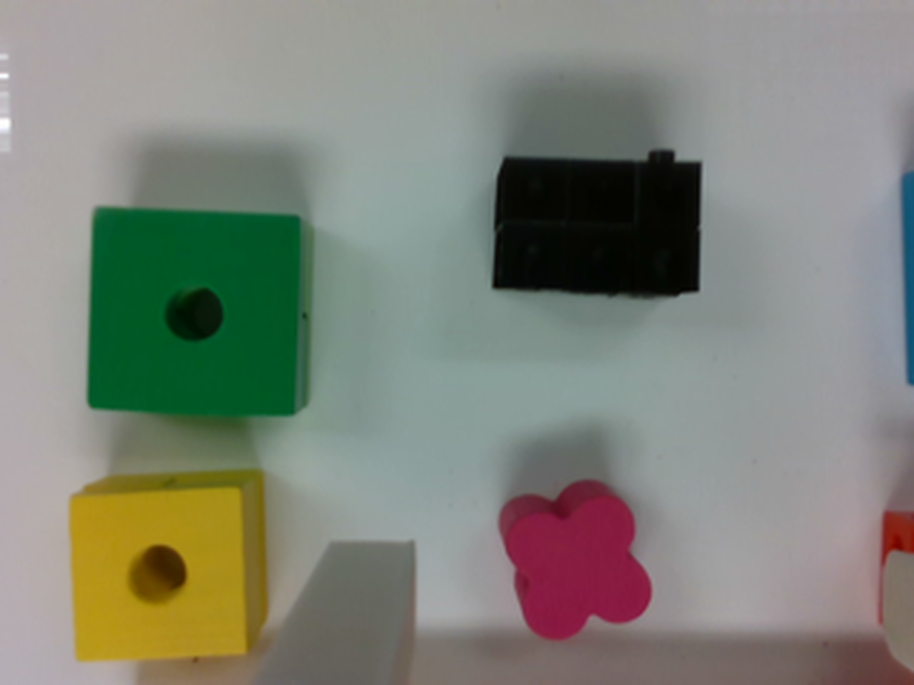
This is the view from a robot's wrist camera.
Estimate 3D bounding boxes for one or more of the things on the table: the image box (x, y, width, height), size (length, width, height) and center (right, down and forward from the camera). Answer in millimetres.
- pink flower-shaped block: [500, 480, 151, 159], [40, 39, 26], [36, 67, 279] mm
- yellow wooden cube: [71, 471, 195, 188], [52, 51, 30], [-87, 67, 274] mm
- green wooden cube: [89, 208, 222, 209], [61, 59, 29], [-76, -9, 272] mm

